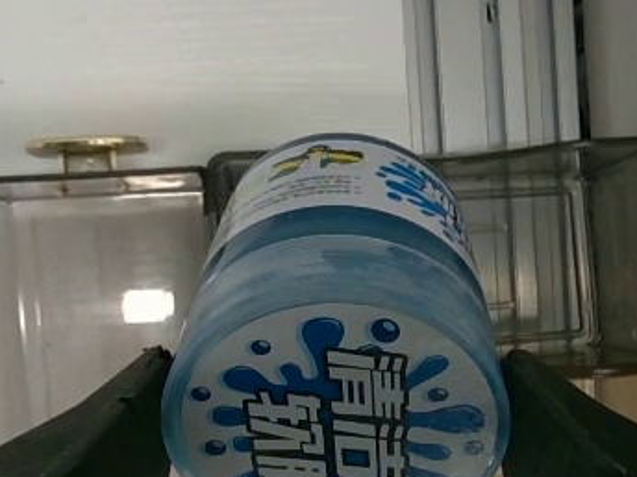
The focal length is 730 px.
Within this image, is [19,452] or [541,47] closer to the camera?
[19,452]

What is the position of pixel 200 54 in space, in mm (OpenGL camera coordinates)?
(-46, 73, -292)

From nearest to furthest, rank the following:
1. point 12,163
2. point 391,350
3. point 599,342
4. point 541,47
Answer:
point 391,350 → point 12,163 → point 599,342 → point 541,47

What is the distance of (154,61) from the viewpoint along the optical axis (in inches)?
11.42

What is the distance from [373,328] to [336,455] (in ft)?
0.092

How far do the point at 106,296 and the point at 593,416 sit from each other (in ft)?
0.722

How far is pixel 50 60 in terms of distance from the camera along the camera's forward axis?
0.936 feet

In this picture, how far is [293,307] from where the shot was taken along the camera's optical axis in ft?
0.366

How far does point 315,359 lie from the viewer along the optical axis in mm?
117

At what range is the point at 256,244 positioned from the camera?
12.9 cm

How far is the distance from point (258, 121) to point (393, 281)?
191mm

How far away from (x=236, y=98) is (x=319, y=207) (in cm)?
17.2

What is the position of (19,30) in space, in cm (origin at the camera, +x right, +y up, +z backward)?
(-11.4, 7.9, -28.4)

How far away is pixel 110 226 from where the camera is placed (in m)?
0.286

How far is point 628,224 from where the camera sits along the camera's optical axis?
27.0 cm

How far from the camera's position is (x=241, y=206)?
149mm

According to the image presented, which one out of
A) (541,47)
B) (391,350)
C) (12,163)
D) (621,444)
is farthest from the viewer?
(541,47)

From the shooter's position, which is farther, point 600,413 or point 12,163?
point 12,163

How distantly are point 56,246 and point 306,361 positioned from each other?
19.5 cm

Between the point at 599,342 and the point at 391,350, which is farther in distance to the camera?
the point at 599,342

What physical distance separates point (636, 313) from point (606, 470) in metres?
0.204

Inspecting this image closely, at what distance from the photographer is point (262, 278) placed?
0.118 meters

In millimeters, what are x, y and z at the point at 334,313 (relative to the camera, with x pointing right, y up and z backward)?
(2, -12, -112)
